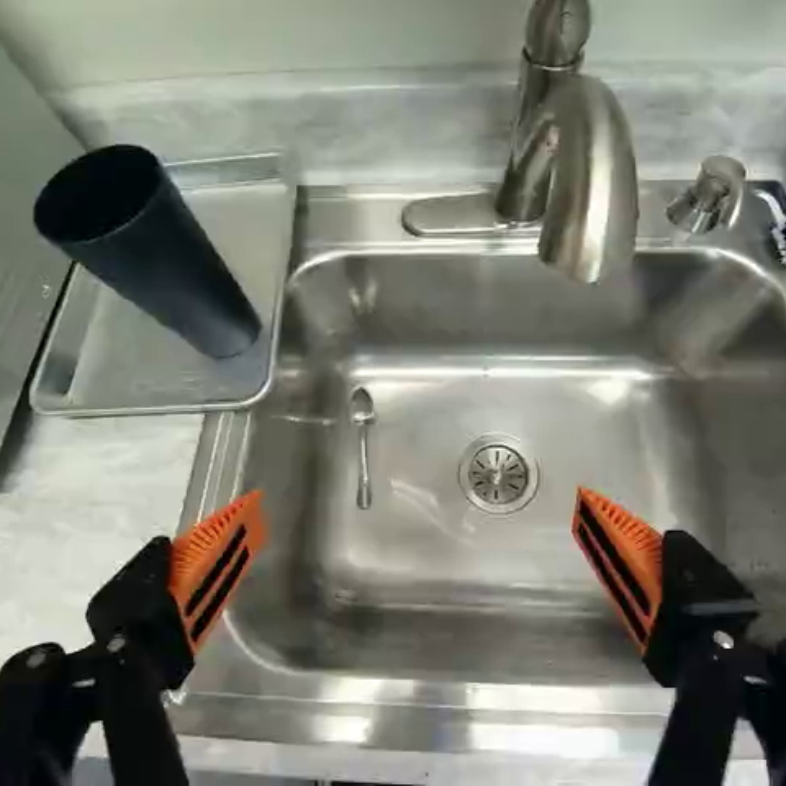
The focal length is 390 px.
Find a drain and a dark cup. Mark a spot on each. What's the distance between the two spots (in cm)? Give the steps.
Drain: at (495, 474), depth: about 54.9 cm
Dark cup: at (113, 212), depth: about 29.3 cm
Offset across the image: about 41.5 cm
Depth offset = 54.9 - 29.3 = 25.6 cm
Total distance = sqrt(offset across the image^2 + depth offset^2) = sqrt(41.5^2 + 25.6^2) = 48.8 cm
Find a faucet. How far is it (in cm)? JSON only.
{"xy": [569, 180], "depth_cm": 20.3}
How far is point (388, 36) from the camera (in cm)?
38.5
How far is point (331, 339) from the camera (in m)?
0.548
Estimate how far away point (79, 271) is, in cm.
42.0
